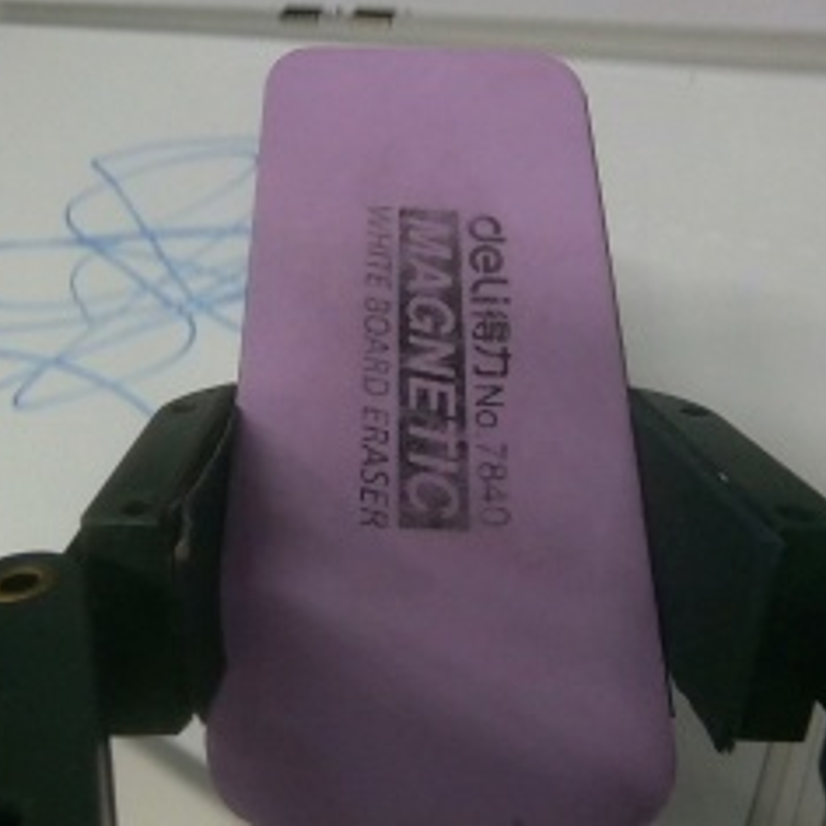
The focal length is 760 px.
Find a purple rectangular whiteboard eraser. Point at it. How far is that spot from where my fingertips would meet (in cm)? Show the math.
Where the fingertips would meet: at (412, 450), depth ≈ 11.2 cm
Purple rectangular whiteboard eraser: at (442, 694), depth ≈ 8.0 cm
Ahead = object depth − fingertip depth = 8.0 − 11.2 = -3.2 cm
Right of the fingertips ≈ 0.1 cm
Down from the fingertips ≈ 2.4 cm
Straight-line distance = √(ahead² + right² + down²) = √((-3.2)² + 0.1² + 2.4²) = 4.0 cm
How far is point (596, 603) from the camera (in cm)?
8.3
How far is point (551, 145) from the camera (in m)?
0.107
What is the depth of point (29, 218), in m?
0.288
